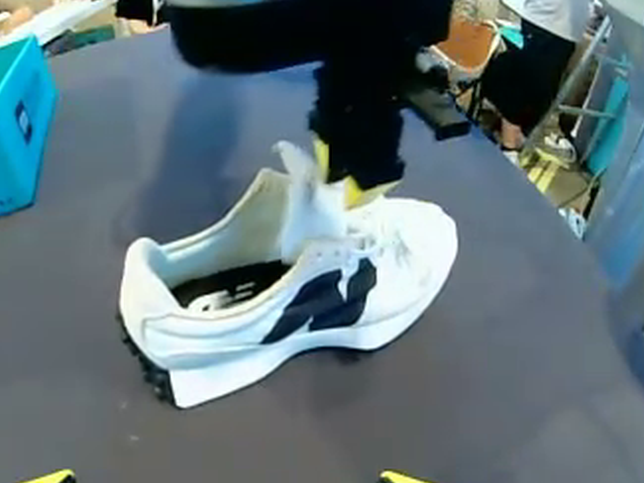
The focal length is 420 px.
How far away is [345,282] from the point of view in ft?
0.924

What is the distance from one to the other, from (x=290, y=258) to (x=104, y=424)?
7.48 inches

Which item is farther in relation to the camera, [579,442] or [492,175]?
[492,175]

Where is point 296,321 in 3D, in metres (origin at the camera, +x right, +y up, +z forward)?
(-0.017, -0.053, 0.272)

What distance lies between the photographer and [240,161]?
0.494 metres

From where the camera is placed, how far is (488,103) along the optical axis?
2.334 metres

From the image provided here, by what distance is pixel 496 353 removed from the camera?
34.1cm

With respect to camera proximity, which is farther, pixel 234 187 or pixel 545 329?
pixel 234 187

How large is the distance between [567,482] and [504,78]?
2221 millimetres

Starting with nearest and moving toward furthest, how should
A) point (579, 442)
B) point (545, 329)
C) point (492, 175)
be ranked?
point (579, 442) → point (545, 329) → point (492, 175)

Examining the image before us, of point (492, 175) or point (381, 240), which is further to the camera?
point (492, 175)

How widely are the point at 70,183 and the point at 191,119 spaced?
19.4 centimetres

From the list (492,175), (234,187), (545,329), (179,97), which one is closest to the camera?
(545,329)

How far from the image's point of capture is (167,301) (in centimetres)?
22.8

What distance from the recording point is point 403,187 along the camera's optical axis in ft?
1.596

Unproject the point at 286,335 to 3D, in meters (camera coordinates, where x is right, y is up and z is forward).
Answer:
(-0.024, -0.063, 0.277)

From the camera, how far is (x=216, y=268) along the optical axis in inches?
11.76

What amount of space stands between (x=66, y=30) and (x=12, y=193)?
4.895 ft

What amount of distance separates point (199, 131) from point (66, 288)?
289 mm

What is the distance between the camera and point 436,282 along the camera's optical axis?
32.7cm

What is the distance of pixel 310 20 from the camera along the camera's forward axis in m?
0.138

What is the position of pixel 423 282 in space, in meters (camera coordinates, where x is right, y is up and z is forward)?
(0.078, -0.029, 0.316)

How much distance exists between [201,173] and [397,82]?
34.5cm
